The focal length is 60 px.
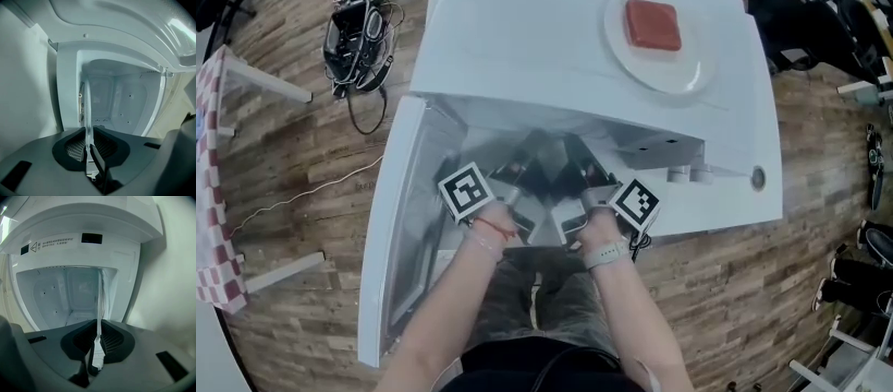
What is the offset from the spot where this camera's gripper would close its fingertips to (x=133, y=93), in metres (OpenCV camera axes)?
(0.141, -0.072, 0.093)

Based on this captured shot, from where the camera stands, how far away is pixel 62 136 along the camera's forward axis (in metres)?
0.06

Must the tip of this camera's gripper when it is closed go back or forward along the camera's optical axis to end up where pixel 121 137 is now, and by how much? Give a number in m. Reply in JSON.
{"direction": "back", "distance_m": 0.046}

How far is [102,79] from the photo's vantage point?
0.31 m

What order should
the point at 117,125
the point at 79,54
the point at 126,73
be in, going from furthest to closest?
the point at 117,125 > the point at 126,73 > the point at 79,54

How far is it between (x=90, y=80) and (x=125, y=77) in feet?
0.57

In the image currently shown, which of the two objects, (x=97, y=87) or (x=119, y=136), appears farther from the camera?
(x=97, y=87)

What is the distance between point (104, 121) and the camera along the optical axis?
13.60 inches

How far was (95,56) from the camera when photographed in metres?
0.08

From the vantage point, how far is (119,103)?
0.31 metres

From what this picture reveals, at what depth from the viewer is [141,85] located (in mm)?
155

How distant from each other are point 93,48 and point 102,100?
0.30m

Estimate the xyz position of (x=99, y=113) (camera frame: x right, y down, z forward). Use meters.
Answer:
(0.009, 0.096, 0.361)

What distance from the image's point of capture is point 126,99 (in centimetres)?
25.5

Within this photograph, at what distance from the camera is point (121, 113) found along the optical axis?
0.28 m

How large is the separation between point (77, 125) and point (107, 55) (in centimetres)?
12.4

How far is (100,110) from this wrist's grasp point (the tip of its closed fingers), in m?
0.25

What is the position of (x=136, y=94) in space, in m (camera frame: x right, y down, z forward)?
(0.135, -0.011, 0.186)

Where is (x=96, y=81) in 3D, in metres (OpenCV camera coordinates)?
(-0.006, -0.092, 0.311)

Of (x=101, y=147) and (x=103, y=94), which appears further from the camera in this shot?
(x=103, y=94)

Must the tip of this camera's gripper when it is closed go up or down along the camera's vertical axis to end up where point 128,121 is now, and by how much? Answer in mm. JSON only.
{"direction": "down", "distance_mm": 40}

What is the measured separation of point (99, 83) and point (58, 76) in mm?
270

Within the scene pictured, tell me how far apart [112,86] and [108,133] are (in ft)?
0.95

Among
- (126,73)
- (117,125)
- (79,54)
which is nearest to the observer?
(79,54)

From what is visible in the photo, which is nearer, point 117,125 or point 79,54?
point 79,54

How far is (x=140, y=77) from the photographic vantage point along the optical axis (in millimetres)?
157
